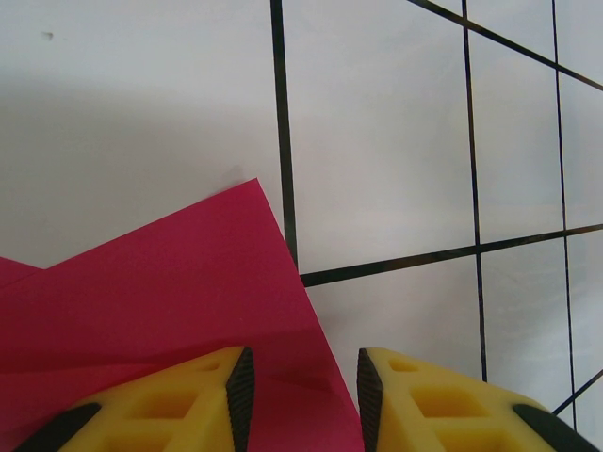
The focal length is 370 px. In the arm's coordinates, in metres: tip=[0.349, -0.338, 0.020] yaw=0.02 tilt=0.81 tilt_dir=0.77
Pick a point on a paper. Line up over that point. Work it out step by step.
Paper: at (202, 282)
Going straight down, the gripper lands at: (287, 356)
Gap right in the picture ~ -0.024 m
Gap up in the picture ~ 0.020 m
Picture right, in the arm's axes = (cos(yaw), sin(yaw)) = (cos(0.02), sin(0.02)) = (1.000, 0.020)
Picture up, in the arm's axes = (-sin(yaw), cos(yaw)) = (-0.020, 1.000)
Move = gap right * picture right + gap up * picture up = -0.024 * (1.000, 0.020) + 0.020 * (-0.020, 1.000) = (-0.024, 0.020) m
Goal = tip + move = (0.349, -0.338) + (-0.024, 0.020) = (0.325, -0.318) m
Length of the move = sqrt((-0.024)**2 + 0.020**2) = 0.031 m
Lined up before moving (within 0.02 m)? 0.031 >= 0.02, so no
